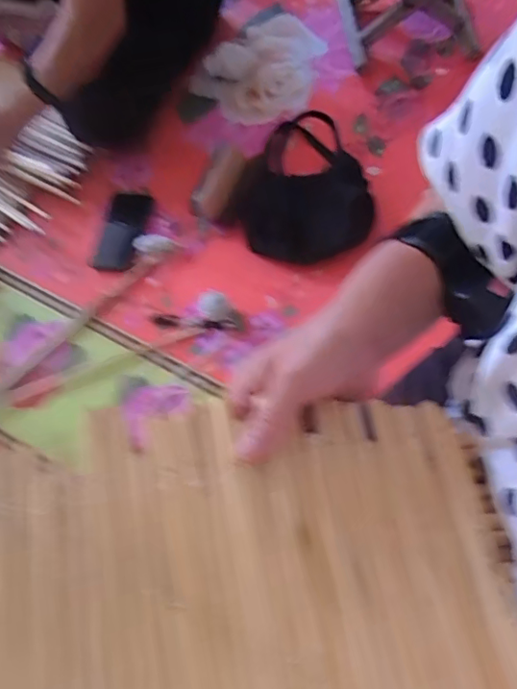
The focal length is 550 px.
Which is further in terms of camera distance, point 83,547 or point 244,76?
point 244,76

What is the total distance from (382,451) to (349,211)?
61.7 cm

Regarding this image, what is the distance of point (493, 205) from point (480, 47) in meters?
1.028

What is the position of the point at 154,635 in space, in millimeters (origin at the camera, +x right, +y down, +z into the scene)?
(-50, 144, 261)

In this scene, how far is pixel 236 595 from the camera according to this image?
271mm

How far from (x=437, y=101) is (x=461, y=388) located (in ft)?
2.958

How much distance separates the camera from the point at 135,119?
1.229 meters

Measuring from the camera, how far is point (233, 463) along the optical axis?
0.304 metres

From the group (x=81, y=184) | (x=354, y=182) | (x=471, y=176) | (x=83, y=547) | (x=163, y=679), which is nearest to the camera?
(x=163, y=679)

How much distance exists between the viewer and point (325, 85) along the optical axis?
112.3 cm

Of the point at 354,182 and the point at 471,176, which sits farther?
the point at 354,182

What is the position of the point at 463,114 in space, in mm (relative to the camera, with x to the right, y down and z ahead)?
(115, -125, 307)

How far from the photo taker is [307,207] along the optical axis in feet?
2.882

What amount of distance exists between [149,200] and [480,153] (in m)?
0.802

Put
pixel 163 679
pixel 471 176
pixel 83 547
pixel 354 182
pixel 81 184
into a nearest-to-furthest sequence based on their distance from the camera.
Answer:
1. pixel 163 679
2. pixel 83 547
3. pixel 471 176
4. pixel 354 182
5. pixel 81 184

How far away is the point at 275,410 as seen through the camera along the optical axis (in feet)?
0.998

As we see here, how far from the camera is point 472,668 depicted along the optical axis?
25.7 centimetres

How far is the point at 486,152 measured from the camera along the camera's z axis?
29.1 cm

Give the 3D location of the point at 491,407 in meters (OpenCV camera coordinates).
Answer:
(0.130, 0.036, 0.291)

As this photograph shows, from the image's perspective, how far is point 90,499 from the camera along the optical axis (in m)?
0.290

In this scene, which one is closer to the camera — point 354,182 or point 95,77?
point 354,182

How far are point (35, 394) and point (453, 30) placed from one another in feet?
3.461

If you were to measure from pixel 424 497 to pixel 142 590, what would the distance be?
0.162 m
